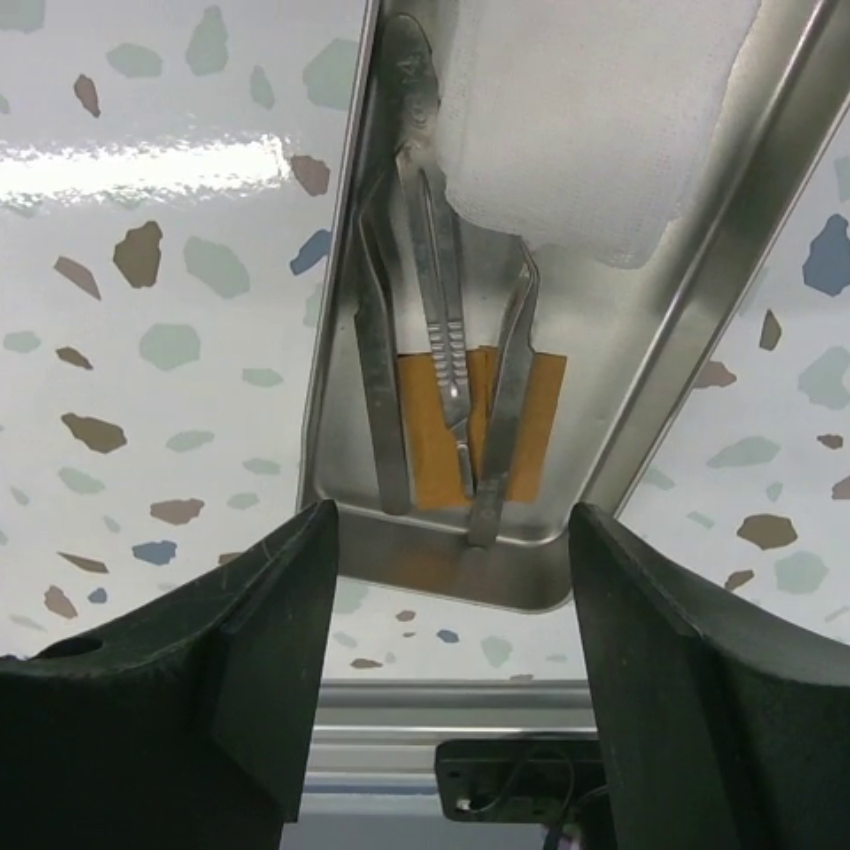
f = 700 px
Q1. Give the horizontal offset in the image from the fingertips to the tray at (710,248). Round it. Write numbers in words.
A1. right by six centimetres

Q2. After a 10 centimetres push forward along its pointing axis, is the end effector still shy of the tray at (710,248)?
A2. no

